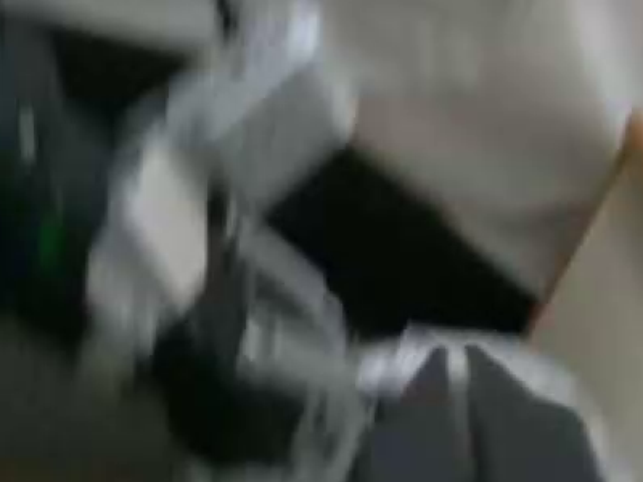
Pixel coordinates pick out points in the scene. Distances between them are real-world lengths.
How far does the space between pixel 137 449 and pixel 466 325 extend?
29.6 centimetres

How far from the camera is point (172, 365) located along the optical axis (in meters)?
0.230

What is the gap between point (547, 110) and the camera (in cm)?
59.0

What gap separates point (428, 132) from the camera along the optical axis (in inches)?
22.17

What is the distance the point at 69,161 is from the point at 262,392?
7.1 cm

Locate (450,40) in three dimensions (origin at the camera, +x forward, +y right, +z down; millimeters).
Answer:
(483, 80, -91)

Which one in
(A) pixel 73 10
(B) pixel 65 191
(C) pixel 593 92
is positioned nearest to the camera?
(B) pixel 65 191

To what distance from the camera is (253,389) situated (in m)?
0.231

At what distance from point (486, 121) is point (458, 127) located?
0.023 meters

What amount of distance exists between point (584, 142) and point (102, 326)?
0.473 m

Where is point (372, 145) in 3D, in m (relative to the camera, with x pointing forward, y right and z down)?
(0.564, 0.038, -0.050)

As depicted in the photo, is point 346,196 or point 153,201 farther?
point 346,196

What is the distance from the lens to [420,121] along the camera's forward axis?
55.6cm

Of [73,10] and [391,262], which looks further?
[391,262]

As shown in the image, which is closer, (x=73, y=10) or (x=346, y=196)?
(x=73, y=10)

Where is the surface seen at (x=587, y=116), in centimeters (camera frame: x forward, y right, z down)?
(60.0, 20.8, -7.3)

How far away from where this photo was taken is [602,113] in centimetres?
60.1

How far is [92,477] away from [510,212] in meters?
0.395

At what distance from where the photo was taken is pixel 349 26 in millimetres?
485

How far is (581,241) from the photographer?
0.558 metres

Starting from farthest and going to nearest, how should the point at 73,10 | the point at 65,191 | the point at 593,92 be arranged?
the point at 593,92, the point at 73,10, the point at 65,191

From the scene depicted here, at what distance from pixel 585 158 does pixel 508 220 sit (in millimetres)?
71

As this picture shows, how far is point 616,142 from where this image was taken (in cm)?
61.1
